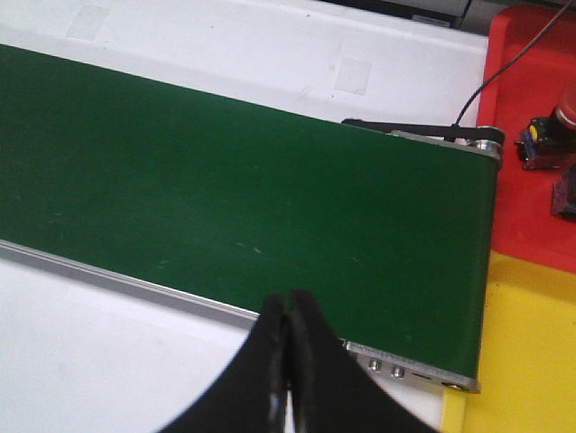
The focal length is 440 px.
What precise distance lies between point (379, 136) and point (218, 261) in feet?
0.47

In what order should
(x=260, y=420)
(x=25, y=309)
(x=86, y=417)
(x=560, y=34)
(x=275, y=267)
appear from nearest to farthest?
(x=260, y=420)
(x=275, y=267)
(x=86, y=417)
(x=25, y=309)
(x=560, y=34)

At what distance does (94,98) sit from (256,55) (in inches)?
6.73

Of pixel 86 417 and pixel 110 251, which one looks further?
pixel 86 417

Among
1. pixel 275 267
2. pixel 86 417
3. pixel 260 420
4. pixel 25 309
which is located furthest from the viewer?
pixel 25 309

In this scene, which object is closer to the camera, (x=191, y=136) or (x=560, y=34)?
(x=191, y=136)

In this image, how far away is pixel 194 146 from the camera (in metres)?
0.31

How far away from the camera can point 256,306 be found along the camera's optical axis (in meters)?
0.27

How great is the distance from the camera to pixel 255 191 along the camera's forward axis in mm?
300

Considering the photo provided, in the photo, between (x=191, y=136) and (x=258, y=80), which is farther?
(x=258, y=80)

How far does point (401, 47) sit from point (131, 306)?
0.34 metres

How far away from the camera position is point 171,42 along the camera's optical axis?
0.44m

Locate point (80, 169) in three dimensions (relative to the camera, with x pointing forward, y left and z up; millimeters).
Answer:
(306, 142, 32)

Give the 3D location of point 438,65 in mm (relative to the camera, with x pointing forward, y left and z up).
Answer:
(432, -146, 146)

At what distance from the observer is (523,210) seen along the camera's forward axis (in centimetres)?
36.8

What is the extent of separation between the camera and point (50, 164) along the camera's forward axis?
308 mm

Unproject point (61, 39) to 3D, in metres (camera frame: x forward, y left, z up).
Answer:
(0.447, 0.228, 0.179)

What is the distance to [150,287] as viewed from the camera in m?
0.28

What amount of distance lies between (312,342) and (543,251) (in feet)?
0.97

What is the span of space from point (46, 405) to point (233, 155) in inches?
8.47

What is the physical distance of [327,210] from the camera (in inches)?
11.57

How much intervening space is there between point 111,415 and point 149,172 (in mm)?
168

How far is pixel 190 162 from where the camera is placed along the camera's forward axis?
30.9cm
